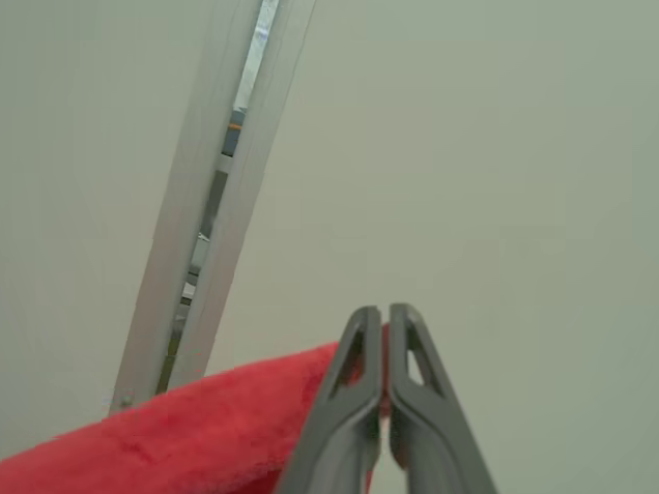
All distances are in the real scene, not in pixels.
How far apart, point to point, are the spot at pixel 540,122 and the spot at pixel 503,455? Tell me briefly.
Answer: Somewhere around 343 mm.
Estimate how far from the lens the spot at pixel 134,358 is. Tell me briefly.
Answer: Around 508 mm.
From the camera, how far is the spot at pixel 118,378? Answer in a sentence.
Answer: I'd estimate 510 mm.
